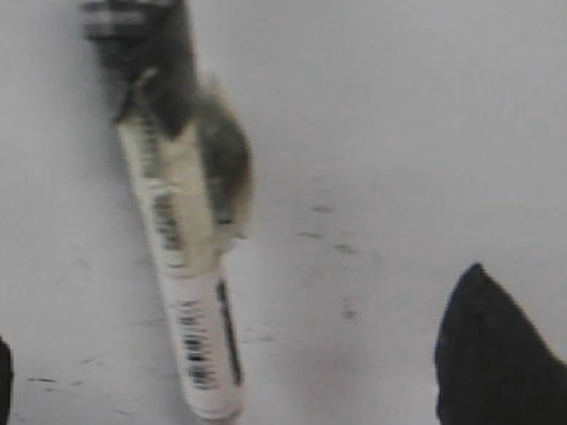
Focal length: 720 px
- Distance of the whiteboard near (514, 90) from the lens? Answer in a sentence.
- It's 0.170 m away.
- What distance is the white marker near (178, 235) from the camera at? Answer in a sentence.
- Its depth is about 0.155 m.
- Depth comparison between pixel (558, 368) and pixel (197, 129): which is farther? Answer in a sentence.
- It would be pixel (197, 129).
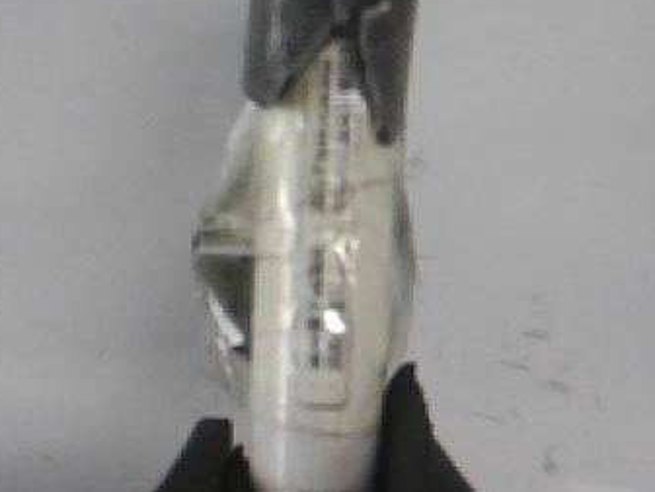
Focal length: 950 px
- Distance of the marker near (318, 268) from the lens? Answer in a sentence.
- It's 0.099 m away.
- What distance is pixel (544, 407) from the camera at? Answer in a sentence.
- Its depth is about 0.189 m.
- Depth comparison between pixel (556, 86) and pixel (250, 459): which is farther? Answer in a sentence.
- It would be pixel (556, 86).
